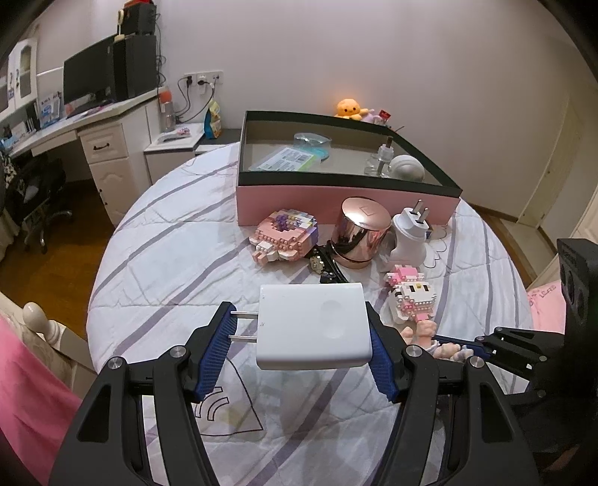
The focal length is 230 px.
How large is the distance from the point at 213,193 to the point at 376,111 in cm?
142.8

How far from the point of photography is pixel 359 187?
0.712 feet

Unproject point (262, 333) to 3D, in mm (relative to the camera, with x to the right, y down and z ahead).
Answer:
(-13, 37, 92)

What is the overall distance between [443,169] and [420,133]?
1.394 feet

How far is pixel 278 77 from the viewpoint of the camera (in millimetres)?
1083

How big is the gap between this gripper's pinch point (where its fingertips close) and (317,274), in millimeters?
69

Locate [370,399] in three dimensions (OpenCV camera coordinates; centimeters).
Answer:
(5.1, 10.2, 12.3)

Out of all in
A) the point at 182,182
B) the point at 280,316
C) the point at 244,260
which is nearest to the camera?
the point at 280,316

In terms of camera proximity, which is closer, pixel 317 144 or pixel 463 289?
pixel 463 289

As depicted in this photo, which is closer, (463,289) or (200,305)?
(200,305)

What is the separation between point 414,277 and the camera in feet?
0.589

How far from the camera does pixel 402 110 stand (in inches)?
48.20

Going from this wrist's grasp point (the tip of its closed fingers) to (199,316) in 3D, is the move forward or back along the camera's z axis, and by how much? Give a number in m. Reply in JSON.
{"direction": "forward", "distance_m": 0.022}

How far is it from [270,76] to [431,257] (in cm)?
134.4

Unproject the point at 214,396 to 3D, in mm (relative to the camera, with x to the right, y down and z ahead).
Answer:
(-49, 93, 114)

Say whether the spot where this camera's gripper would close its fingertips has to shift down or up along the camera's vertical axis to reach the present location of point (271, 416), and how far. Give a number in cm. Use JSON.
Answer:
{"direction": "down", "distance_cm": 6.8}

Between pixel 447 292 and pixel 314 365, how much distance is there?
0.601 ft

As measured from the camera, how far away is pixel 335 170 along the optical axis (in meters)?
0.326

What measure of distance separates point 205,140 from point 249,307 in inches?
48.83

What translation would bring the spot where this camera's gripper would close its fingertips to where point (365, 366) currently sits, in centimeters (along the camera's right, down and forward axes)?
(5.0, 5.0, 0.9)

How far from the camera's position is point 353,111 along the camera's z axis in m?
1.095

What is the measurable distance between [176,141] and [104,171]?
0.433m

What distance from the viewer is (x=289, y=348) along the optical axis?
0.286ft

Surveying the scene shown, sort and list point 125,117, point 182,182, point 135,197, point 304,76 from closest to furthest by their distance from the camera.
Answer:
point 182,182 → point 125,117 → point 135,197 → point 304,76

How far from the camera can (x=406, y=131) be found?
134.0 cm

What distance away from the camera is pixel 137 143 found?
883 mm

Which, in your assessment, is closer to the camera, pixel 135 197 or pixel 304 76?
pixel 135 197
